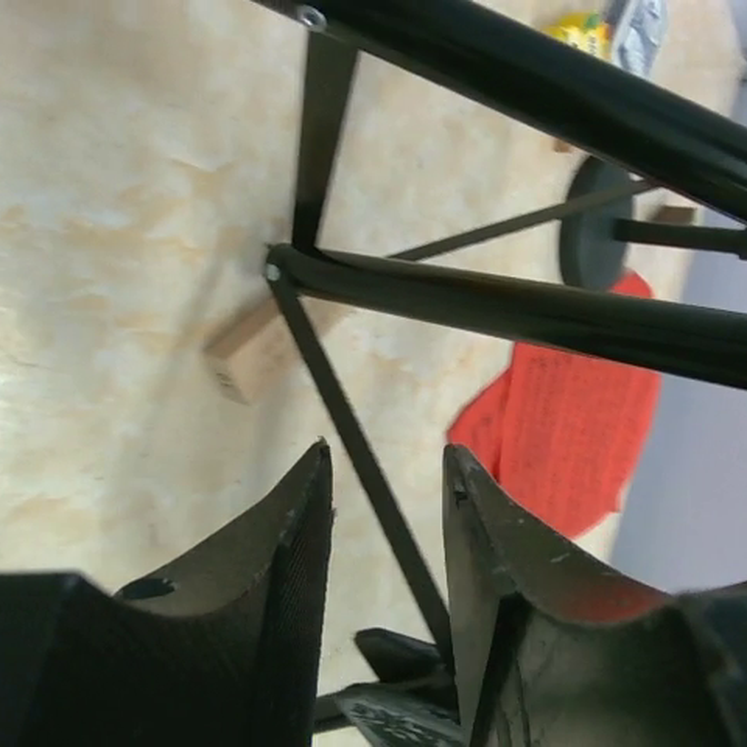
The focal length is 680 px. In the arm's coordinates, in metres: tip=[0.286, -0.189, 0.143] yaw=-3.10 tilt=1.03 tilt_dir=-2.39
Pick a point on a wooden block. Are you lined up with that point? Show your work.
Wooden block: pixel (252, 354)
Going straight down, the gripper lands at: (89, 367)
Gap right in the picture ≈ 0.058 m
Gap up in the picture ≈ -0.004 m
Picture right, in the arm's axes = (cos(yaw), sin(yaw)) = (cos(-3.10), sin(-3.10)) = (-0.999, -0.042)
Picture up, in the arm's axes = (-sin(yaw), cos(yaw)) = (0.042, -0.999)
Move = gap right × picture right + gap up × picture up = 0.058 × (-0.999, -0.042) + (-0.004) × (0.042, -0.999) = (-0.058, 0.002) m
New position = tip + move = (0.286, -0.189) + (-0.058, 0.002) = (0.228, -0.187) m
Distance to move = √((-0.058)² + 0.002²) = 0.058 m
Lined up (within 0.02 m)? 0.058 ≥ 0.02, so no
